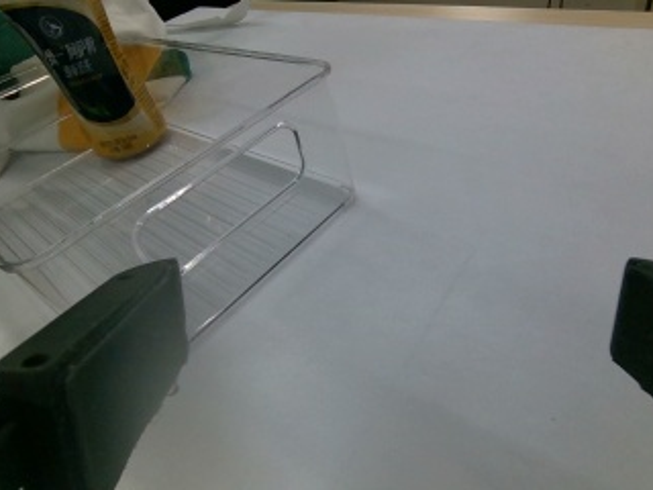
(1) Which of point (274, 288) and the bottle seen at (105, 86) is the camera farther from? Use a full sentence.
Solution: As for point (274, 288) and the bottle seen at (105, 86), the farther away is the bottle seen at (105, 86).
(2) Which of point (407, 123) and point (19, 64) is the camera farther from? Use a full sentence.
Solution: As for point (407, 123) and point (19, 64), the farther away is point (19, 64).
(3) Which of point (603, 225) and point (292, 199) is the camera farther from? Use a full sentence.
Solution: As for point (603, 225) and point (292, 199), the farther away is point (292, 199).
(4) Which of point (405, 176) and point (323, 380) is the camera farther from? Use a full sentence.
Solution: As for point (405, 176) and point (323, 380), the farther away is point (405, 176).
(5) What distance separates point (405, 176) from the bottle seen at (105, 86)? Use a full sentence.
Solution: From point (405, 176) to the bottle seen at (105, 86) it is 0.220 meters.
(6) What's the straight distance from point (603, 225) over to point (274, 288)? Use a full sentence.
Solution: A straight line from point (603, 225) to point (274, 288) would be 0.157 meters long.
